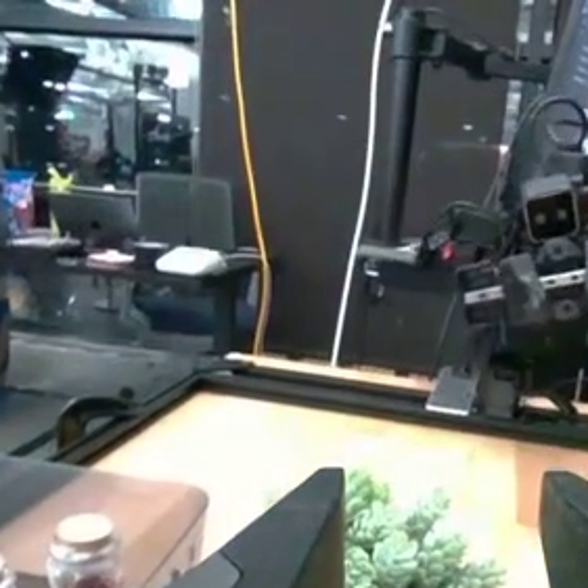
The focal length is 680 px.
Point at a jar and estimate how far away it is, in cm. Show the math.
Pixel: (82, 551)
Endpoints: (47, 566), (120, 566)
Apparent size = 120 - 47 = 73 px
Real size ~ 4.0 cm
Distance = focal length * real size / apparent size = 680 * 4.0 / 73 = 37.3 cm
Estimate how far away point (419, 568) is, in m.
0.286
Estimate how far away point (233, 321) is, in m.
2.475
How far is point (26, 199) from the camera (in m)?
2.582
